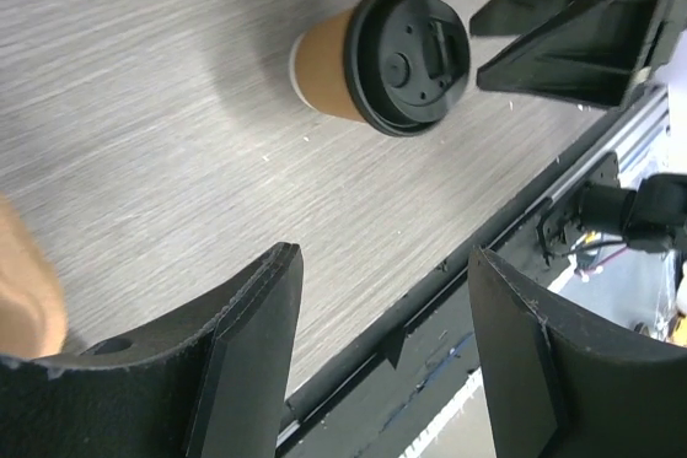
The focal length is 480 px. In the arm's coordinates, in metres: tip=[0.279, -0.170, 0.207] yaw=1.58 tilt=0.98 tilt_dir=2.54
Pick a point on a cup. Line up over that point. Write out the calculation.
Cup: at (411, 60)
Spot straight below the gripper: (178, 191)
Offset right in the picture ≈ 0.096 m
Offset up in the picture ≈ 0.076 m
Picture right, in the arm's axes = (cos(yaw), sin(yaw)) = (cos(1.58), sin(1.58)) = (-0.009, 1.000)
Picture up, in the arm's axes = (-sin(yaw), cos(yaw)) = (-1.000, -0.009)
Move = offset right * picture right + offset up * picture up = 0.096 * (-0.009, 1.000) + 0.076 * (-1.000, -0.009) = (-0.077, 0.095) m
Goal = tip + move = (0.279, -0.170) + (-0.077, 0.095) = (0.202, -0.075) m
Distance to move = sqrt((-0.077)^2 + 0.095^2) = 0.122 m
Lined up before moving (within 0.02 m)? 0.122 >= 0.02, so no
